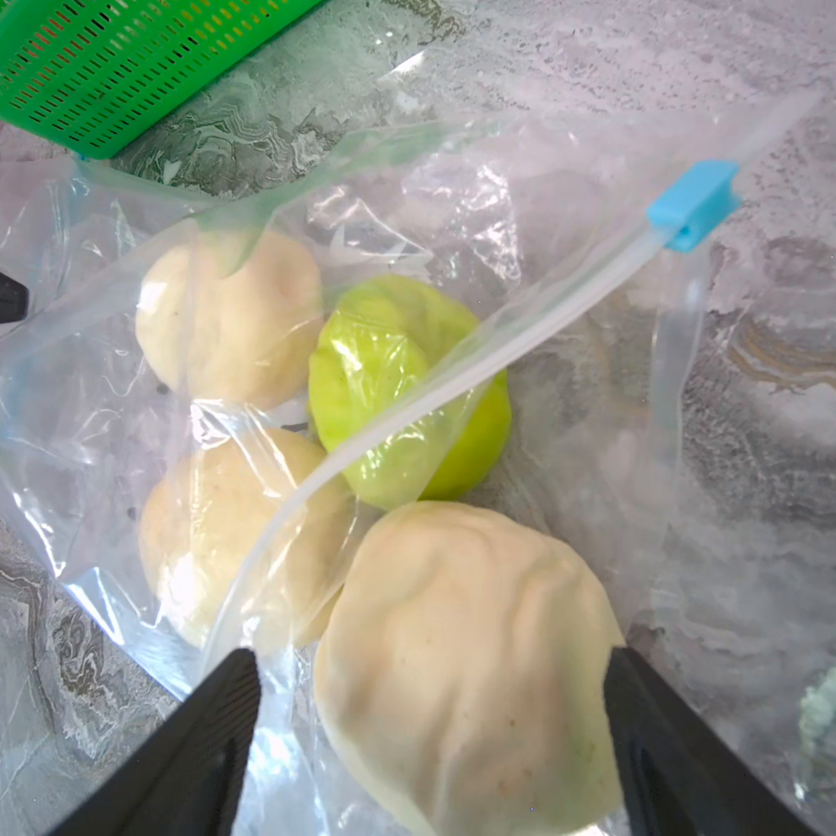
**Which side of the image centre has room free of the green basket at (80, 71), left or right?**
right

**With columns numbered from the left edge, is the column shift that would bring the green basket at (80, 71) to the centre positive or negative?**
positive

